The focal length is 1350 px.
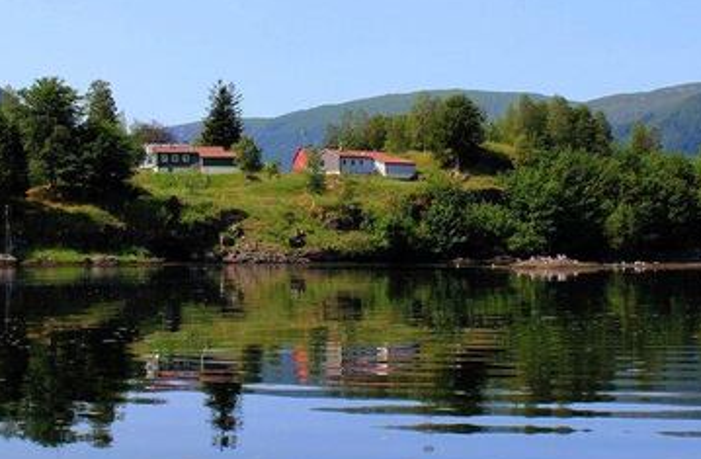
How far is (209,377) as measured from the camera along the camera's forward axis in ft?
132

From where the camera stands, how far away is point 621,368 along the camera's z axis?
43.6 metres

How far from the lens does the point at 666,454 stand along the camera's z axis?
89.2 feet

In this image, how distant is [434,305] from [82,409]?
4930 centimetres

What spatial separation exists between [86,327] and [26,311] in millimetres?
12409

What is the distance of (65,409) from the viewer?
3260 cm

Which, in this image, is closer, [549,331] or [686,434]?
[686,434]

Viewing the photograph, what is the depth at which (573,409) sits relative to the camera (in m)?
33.7

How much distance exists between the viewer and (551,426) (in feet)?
100

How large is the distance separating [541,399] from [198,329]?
27332 millimetres

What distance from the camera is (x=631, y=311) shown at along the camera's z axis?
7471cm

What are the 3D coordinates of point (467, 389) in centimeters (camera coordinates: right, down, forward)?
(314, 433, 3741)

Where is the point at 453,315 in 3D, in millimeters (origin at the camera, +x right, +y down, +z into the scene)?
(5248, 4393, 70506)

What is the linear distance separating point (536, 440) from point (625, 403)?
7115 mm

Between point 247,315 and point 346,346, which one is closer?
point 346,346

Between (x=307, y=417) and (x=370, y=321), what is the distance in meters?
34.3

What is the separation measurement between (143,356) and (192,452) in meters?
20.2

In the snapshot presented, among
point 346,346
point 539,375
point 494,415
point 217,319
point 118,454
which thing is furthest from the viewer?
point 217,319

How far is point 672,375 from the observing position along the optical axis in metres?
41.7

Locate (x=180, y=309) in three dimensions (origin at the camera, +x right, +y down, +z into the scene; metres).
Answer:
(-9.56, 4.52, 75.60)

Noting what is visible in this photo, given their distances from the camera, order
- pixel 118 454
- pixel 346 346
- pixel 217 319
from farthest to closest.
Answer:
1. pixel 217 319
2. pixel 346 346
3. pixel 118 454

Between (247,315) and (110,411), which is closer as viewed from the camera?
(110,411)

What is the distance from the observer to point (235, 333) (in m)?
58.6
